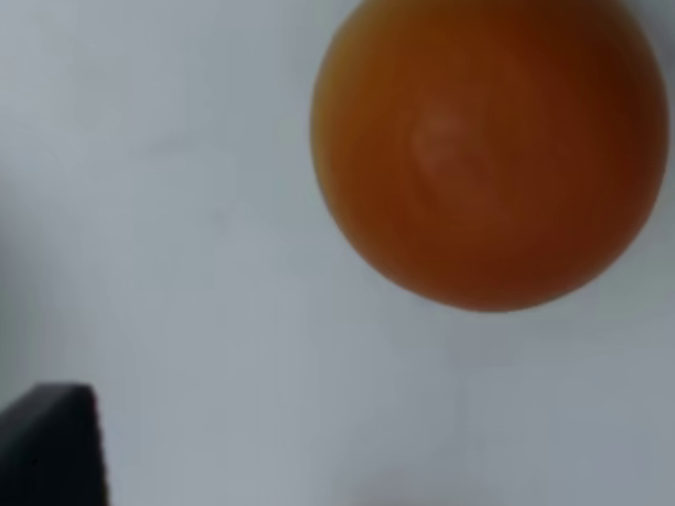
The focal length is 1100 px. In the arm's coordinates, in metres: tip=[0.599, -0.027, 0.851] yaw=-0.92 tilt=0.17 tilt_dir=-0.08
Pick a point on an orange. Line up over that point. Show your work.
Orange: at (492, 123)
Spot straight below the gripper: (429, 228)
Offset right in the picture ~ 0.010 m
Offset up in the picture ~ 0.018 m
Picture right, in the arm's axes = (cos(yaw), sin(yaw)) = (cos(-0.92), sin(-0.92)) = (0.606, -0.796)
Picture up, in the arm's axes = (-sin(yaw), cos(yaw)) = (0.796, 0.606)
Move = offset right * picture right + offset up * picture up = 0.010 * (0.606, -0.796) + 0.018 * (0.796, 0.606) = (0.020, 0.003) m
Target = tip + move = (0.599, -0.027) + (0.020, 0.003) = (0.619, -0.024) m
Distance to move = sqrt(0.020**2 + 0.003**2) = 0.02022 m
Lined up to begin with (within 0.02 m)? 0.02022 >= 0.02, so no
